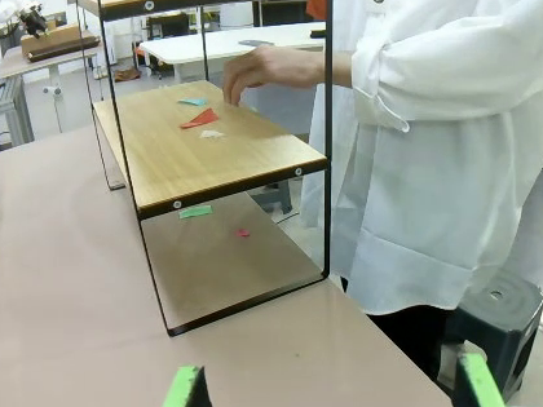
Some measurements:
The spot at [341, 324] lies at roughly 0.496 m from the camera.
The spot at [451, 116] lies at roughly 0.474 m from the camera.
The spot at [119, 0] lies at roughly 0.330 m from the camera.
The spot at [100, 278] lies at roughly 0.589 m from the camera.
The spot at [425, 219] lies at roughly 0.587 m from the camera.
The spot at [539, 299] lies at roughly 1.105 m from the camera.
